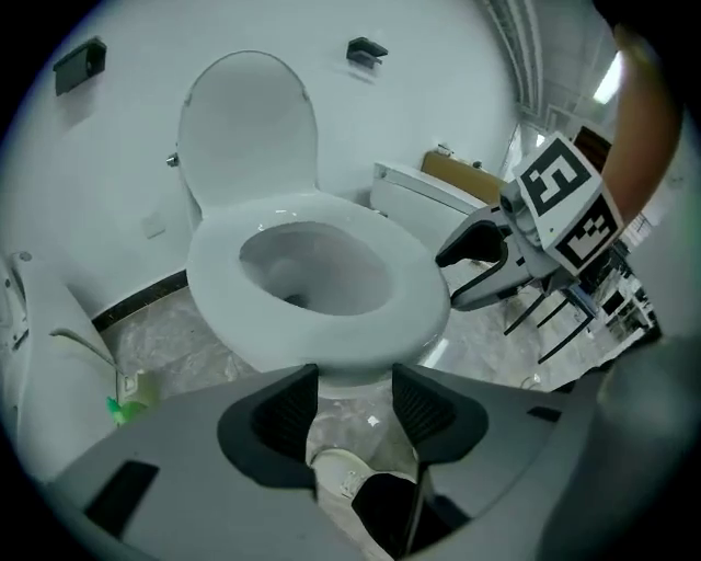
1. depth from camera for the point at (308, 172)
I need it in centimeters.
The point at (308, 172) sits about 40.7cm away.
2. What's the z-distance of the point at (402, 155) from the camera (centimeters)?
The depth is 97.8cm.
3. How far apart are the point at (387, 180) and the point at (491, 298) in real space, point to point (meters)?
I'd say 0.791m.
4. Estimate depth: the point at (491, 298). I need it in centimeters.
That's 14.5cm.
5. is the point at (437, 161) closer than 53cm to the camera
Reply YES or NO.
NO
